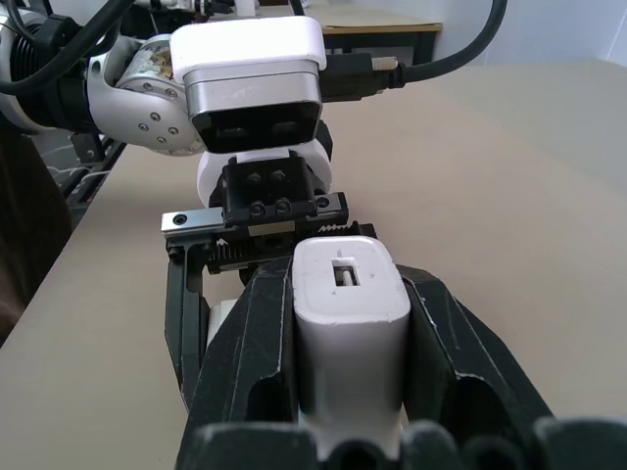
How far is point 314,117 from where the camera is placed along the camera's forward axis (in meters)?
0.130

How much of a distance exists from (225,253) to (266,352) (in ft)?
0.364

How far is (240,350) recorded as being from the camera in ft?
0.198

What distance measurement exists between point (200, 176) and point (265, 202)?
0.048 m

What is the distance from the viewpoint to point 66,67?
0.154 meters

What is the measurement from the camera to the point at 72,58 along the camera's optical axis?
0.489 ft

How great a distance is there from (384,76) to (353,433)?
118 mm

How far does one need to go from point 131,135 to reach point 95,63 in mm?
43

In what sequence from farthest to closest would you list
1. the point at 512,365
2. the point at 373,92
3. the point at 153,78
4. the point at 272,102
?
the point at 153,78
the point at 373,92
the point at 272,102
the point at 512,365

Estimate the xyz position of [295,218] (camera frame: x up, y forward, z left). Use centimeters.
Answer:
(0.6, 15.2, 0.5)

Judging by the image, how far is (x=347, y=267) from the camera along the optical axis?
0.275 feet

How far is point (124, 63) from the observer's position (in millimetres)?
228

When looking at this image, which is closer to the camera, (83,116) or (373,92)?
(373,92)

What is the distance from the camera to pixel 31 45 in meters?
0.202

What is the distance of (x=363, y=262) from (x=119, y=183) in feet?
0.984

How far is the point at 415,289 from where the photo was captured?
0.252ft

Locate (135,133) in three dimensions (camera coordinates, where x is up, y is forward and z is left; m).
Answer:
(0.061, 0.232, 0.104)

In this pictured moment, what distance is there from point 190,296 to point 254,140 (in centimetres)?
6.1

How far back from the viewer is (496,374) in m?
0.060

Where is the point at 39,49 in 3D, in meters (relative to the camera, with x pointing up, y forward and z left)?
(0.097, 0.200, 0.141)

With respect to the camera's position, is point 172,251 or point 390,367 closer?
point 390,367

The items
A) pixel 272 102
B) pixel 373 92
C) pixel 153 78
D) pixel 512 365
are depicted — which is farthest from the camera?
pixel 153 78
